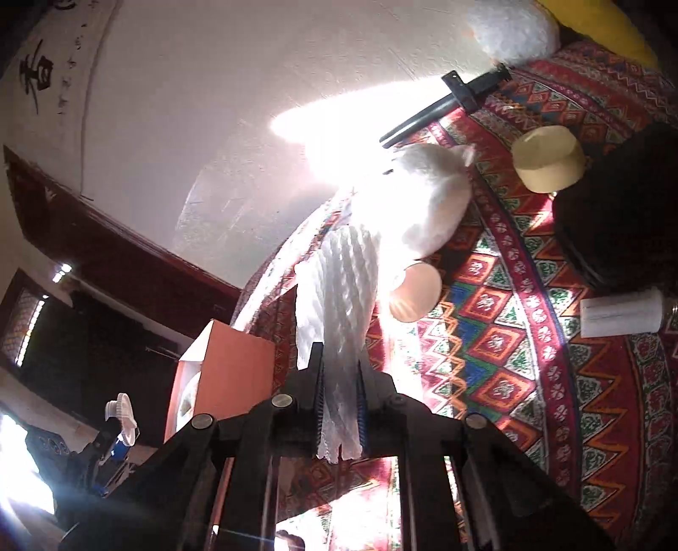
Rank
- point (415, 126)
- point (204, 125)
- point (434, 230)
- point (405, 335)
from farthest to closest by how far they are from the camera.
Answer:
point (204, 125)
point (415, 126)
point (405, 335)
point (434, 230)

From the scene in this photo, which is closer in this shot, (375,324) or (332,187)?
(375,324)

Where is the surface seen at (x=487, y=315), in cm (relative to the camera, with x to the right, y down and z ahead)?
(11.8, 2.7, 17.7)

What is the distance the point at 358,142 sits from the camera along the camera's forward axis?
0.531 metres

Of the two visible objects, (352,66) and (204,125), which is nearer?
(352,66)

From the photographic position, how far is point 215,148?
0.554m

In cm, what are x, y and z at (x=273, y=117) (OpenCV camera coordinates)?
(-13.8, -36.6, 49.1)

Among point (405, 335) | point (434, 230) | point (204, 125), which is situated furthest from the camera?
point (204, 125)

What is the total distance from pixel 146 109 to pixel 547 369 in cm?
86.4

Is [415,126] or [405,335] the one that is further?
[415,126]

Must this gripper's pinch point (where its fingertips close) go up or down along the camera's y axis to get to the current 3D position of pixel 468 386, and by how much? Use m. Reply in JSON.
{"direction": "down", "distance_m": 0.041}

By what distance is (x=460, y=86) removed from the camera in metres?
0.280

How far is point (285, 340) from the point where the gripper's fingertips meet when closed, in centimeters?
29.4

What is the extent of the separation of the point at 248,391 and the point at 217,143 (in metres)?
0.569

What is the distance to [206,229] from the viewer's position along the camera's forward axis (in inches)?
30.98

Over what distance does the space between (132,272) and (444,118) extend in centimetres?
143.3

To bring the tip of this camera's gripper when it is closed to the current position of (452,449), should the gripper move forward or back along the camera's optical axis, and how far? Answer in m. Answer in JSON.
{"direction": "back", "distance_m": 0.071}

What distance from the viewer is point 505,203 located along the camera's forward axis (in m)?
0.200

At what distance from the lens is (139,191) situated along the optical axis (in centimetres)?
65.2

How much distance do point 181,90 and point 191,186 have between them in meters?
0.296

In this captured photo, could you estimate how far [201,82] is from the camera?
404 millimetres

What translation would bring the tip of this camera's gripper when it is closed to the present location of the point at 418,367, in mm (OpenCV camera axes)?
(69, 37, 77)

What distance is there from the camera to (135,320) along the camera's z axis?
152.3 cm

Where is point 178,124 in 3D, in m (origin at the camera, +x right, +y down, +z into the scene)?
(-0.397, -0.395, 0.486)

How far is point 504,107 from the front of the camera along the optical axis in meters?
0.236

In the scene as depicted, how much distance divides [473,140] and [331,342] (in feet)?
1.015

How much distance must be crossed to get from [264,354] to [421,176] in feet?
1.206
